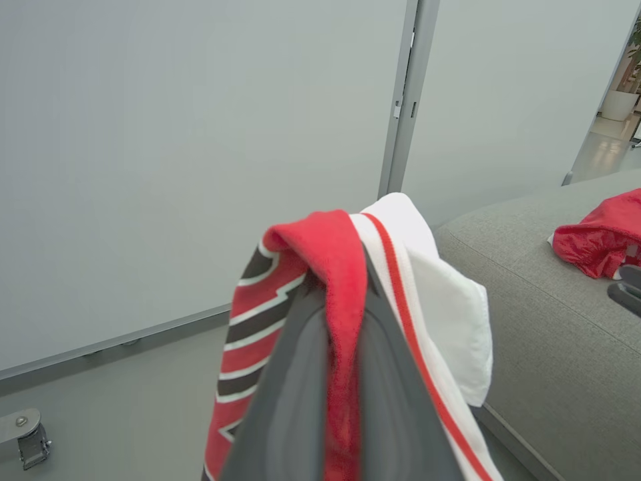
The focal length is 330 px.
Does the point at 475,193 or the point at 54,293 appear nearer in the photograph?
the point at 54,293

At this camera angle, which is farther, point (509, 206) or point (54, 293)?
point (509, 206)

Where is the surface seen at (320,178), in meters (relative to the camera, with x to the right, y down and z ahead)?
(0.003, -0.134, 0.692)

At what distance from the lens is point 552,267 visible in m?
0.46

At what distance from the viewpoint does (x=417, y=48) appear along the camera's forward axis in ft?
2.17

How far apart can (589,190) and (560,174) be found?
681 mm

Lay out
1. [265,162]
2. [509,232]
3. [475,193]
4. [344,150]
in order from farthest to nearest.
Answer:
[475,193] > [344,150] > [265,162] > [509,232]

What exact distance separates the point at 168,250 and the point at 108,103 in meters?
0.26

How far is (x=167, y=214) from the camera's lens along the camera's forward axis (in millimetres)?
566

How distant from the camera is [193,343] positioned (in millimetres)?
728

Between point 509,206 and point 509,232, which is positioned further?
point 509,206

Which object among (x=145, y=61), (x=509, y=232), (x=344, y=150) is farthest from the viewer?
(x=344, y=150)

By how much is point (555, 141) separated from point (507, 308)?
0.99 meters

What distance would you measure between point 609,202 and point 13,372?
97.7cm

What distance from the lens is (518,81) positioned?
33.97 inches

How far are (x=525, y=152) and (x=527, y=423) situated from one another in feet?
3.00

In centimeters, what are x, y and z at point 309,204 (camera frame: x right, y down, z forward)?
(-2.2, -8.0, 70.9)

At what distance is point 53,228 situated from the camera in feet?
1.60

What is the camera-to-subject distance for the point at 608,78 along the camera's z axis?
111.1 centimetres

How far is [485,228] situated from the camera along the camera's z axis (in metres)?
0.55

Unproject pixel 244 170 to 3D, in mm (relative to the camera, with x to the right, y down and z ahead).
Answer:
(-137, -128, 598)

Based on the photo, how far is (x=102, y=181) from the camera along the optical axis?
1.609 ft

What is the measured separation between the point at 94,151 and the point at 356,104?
0.46 metres
